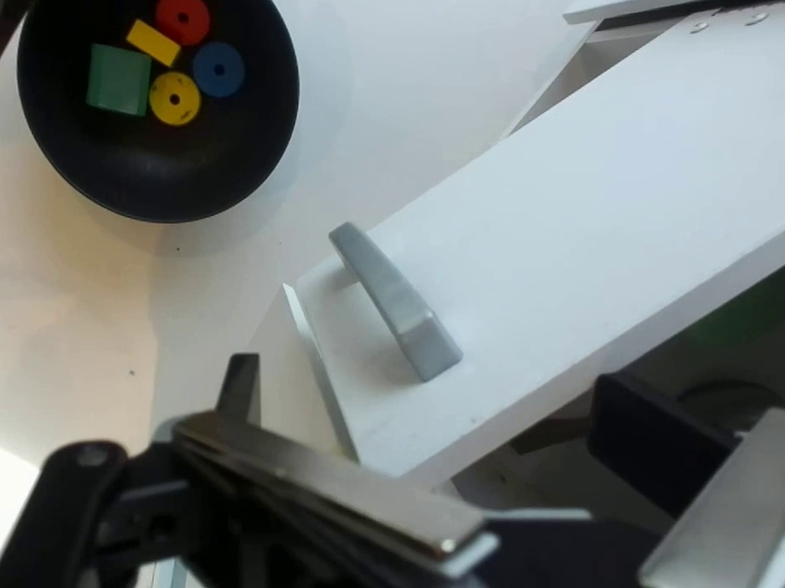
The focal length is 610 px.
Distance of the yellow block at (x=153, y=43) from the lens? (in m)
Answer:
0.399 meters
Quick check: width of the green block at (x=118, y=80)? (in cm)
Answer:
3.8 centimeters
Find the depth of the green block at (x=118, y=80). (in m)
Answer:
0.402 meters
